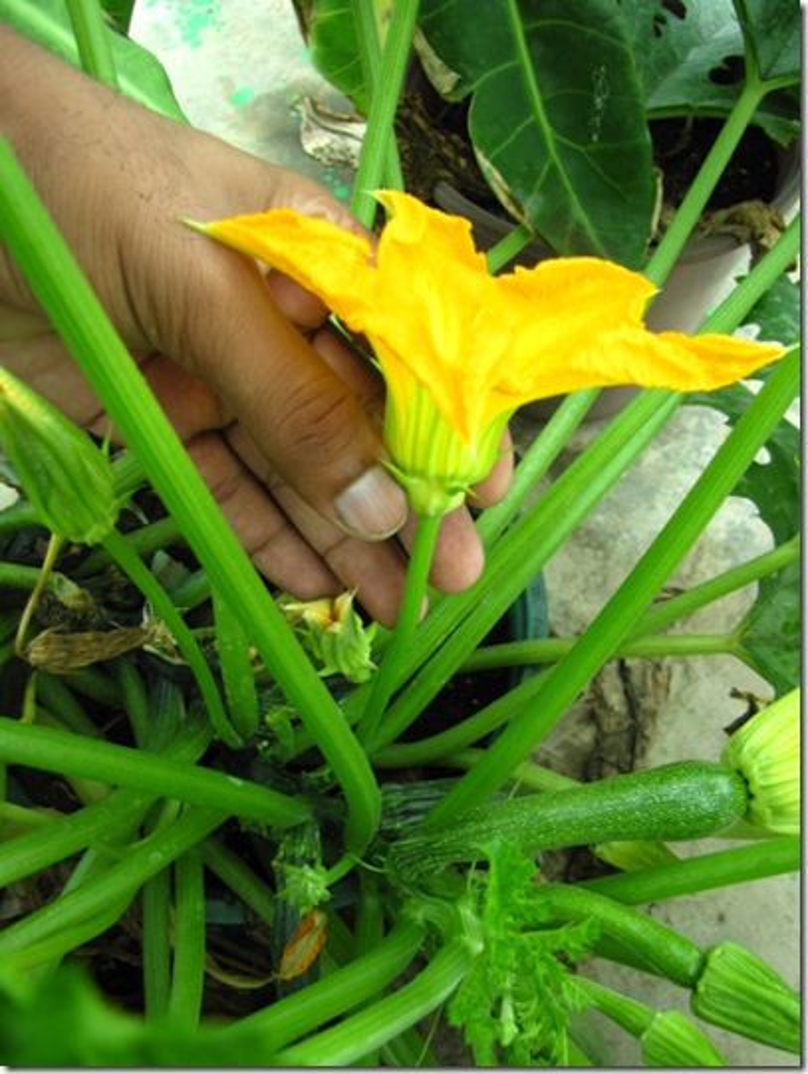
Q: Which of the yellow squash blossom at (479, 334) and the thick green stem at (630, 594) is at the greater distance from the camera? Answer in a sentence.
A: Of the two, the yellow squash blossom at (479, 334) and the thick green stem at (630, 594), the farther is the thick green stem.
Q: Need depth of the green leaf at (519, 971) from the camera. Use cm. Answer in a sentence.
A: Seen from the camera, the green leaf at (519, 971) lies at a depth of 55.9 cm.
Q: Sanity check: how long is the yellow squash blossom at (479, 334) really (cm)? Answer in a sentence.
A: The object referred to as the yellow squash blossom at (479, 334) is roughly 16.0 cm long.
